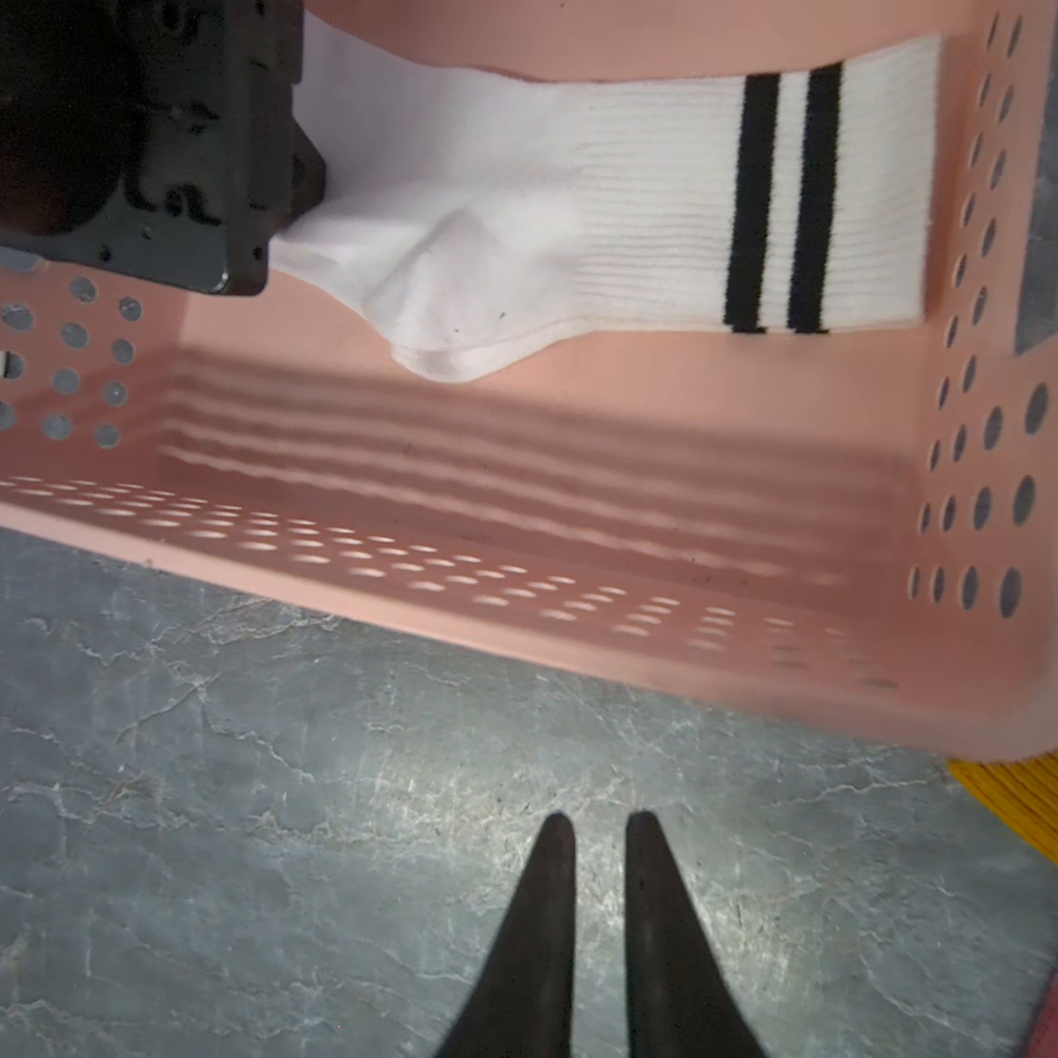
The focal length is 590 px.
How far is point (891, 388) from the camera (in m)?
0.172
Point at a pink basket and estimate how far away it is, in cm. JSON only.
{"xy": [821, 531], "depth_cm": 17.4}
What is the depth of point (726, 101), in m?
0.185
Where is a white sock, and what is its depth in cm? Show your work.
Position in the image: (527, 214)
Opposite edges: (327, 196), (928, 218)
Apparent size = √((928 − 327)² + (218 − 196)²) = 601 px
True size ≈ 19.9 cm
Distance = focal length × true size / apparent size = 590 × 19.9 / 601 = 19.5 cm
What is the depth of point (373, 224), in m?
0.207
